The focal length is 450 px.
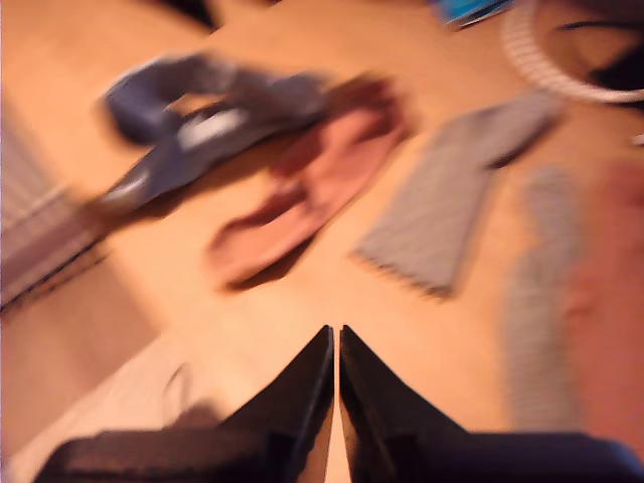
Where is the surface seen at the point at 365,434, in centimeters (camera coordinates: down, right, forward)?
(3.6, 0.7, 8.7)

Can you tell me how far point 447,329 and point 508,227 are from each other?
0.345ft

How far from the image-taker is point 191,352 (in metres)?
0.35

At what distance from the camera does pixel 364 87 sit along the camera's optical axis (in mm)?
435

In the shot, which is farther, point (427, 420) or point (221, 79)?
point (221, 79)

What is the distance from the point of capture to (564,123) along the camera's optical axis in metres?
0.43

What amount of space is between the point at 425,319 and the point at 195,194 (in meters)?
0.24

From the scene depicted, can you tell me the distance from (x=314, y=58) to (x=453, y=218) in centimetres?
26.1

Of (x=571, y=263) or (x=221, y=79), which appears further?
(x=221, y=79)

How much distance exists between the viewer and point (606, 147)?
1.339 ft

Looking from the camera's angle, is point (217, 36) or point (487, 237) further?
point (217, 36)

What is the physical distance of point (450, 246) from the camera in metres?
0.36

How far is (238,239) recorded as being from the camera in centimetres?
38.5

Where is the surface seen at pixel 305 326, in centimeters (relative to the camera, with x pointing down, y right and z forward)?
(6.4, -1.8, 35.1)

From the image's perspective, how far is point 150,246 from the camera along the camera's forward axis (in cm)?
40.5

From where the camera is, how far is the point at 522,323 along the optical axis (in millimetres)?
327

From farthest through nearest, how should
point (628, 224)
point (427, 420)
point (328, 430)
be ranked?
point (628, 224)
point (328, 430)
point (427, 420)

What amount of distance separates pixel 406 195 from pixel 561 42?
10.36 inches

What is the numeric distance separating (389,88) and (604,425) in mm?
311

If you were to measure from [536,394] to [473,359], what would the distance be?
4.5 cm

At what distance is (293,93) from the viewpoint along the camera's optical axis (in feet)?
1.37

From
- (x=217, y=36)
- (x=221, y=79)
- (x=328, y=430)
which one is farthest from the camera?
(x=217, y=36)

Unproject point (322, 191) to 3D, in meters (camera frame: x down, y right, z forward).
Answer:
(-0.046, -0.006, 0.405)
